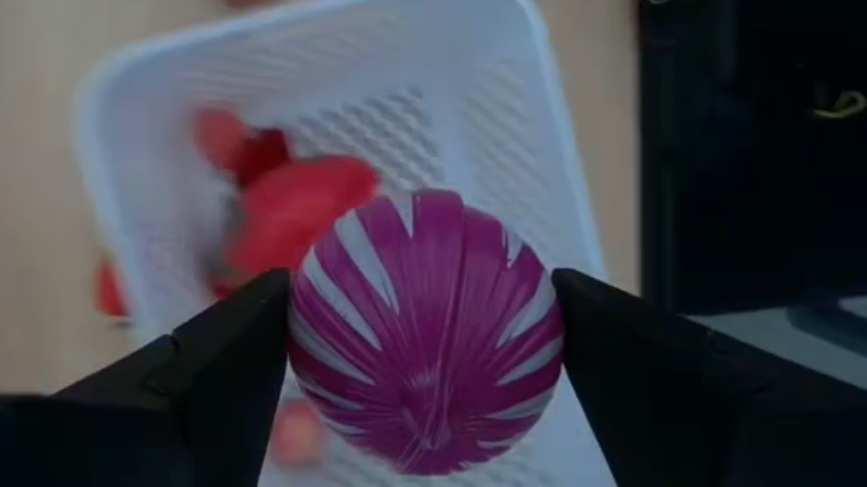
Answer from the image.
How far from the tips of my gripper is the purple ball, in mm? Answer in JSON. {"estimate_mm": 23}
